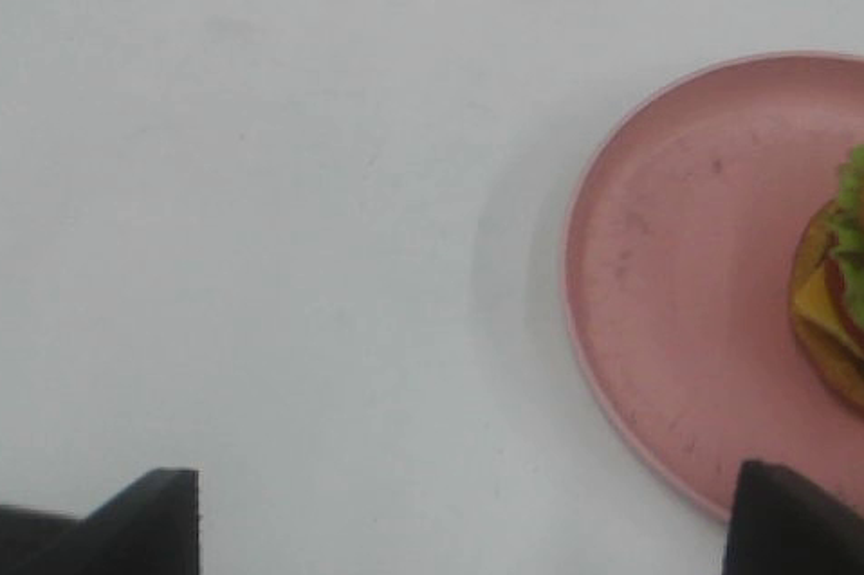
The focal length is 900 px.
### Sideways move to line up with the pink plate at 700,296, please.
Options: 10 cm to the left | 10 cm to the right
10 cm to the right

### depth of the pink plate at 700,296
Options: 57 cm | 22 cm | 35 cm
35 cm

